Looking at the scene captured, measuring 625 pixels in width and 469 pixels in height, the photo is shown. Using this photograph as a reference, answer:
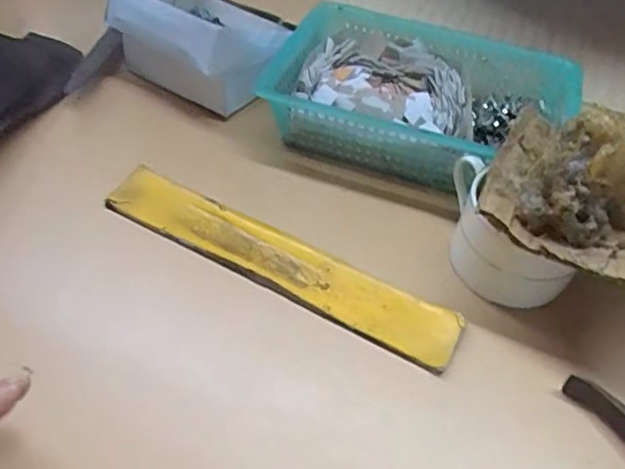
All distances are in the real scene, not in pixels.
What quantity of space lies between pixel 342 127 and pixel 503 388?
0.721 feet

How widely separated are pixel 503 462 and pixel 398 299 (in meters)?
0.119

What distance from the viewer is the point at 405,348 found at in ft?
1.196

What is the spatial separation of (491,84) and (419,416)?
11.98 inches

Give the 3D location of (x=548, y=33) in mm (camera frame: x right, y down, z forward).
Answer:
(264, -225, 660)

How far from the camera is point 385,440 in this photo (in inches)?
12.86

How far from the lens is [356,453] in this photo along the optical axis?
0.320m

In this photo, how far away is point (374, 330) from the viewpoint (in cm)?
37.2

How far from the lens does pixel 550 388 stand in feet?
1.190

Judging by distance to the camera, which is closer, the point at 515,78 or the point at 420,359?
the point at 420,359

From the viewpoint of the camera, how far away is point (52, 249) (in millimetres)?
444

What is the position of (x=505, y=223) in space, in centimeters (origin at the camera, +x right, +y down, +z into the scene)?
(11.5, -0.6, 34.5)

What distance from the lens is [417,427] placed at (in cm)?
33.4

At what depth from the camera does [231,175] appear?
0.530 m

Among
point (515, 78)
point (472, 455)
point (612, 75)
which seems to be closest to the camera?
point (472, 455)

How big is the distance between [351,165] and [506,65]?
163mm

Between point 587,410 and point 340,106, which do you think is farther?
point 340,106

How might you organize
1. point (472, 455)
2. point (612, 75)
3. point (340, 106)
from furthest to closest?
point (612, 75) → point (340, 106) → point (472, 455)

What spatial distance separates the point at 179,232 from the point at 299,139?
4.97 inches

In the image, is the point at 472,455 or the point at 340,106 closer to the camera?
the point at 472,455

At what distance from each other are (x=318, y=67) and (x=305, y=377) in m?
0.270

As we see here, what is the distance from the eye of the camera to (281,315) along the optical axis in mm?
389

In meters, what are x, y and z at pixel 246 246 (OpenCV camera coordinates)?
(-0.050, 0.009, 0.419)
